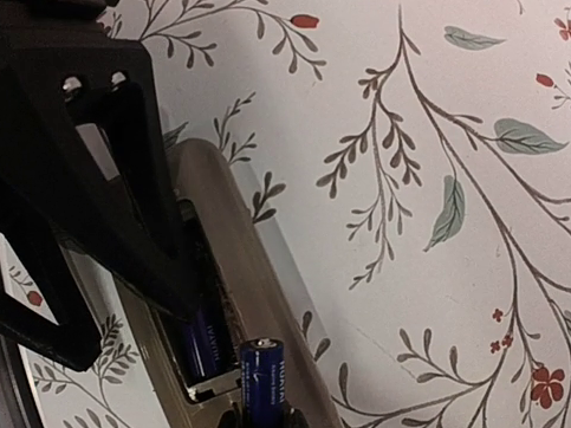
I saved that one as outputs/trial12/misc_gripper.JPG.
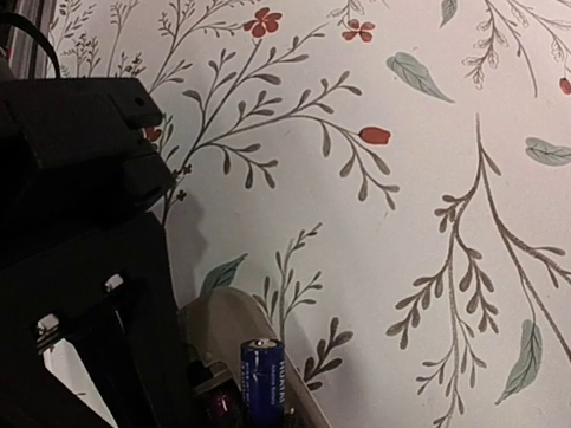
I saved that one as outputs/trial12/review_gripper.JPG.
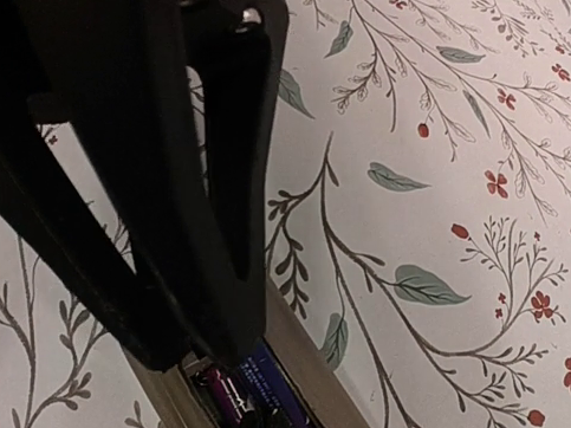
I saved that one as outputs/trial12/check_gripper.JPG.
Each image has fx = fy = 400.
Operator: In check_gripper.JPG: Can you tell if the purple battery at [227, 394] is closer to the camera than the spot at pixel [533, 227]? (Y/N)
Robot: Y
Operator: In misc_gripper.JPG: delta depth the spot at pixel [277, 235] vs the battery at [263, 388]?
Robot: The camera's distance to the spot at pixel [277, 235] is greater than its distance to the battery at [263, 388] by 49 millimeters.
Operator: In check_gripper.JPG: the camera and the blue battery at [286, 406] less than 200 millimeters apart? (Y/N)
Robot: Y
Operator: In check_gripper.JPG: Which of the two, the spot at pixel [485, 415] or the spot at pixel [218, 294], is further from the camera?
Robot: Of the pair the spot at pixel [485, 415] and the spot at pixel [218, 294], the one farther out is the spot at pixel [485, 415].
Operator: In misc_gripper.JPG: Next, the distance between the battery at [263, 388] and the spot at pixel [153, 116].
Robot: The spot at pixel [153, 116] lies at a distance from the battery at [263, 388] of about 79 millimeters.
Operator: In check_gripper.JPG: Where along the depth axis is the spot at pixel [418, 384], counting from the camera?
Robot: In camera coordinates, the spot at pixel [418, 384] has a depth of 125 millimeters.
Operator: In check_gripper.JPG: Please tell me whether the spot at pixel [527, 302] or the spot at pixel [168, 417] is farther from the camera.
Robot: When the spot at pixel [527, 302] and the spot at pixel [168, 417] are compared by camera distance, the farther is the spot at pixel [527, 302].
